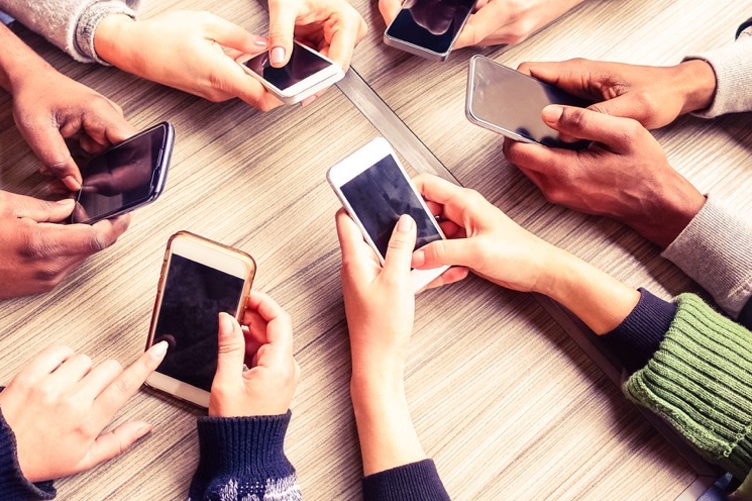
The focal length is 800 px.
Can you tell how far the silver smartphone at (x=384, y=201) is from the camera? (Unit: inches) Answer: Somewhere near 25.9 inches.
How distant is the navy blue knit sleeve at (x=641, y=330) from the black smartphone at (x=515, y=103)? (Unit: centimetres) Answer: Estimated: 21.9 centimetres.
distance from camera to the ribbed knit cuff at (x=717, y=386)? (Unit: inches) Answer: About 24.1 inches.
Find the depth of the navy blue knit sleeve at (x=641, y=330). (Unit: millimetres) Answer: Around 630 millimetres.
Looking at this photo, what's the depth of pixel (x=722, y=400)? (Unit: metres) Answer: I'd say 0.608 metres.
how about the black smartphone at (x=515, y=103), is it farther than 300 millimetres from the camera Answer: Yes
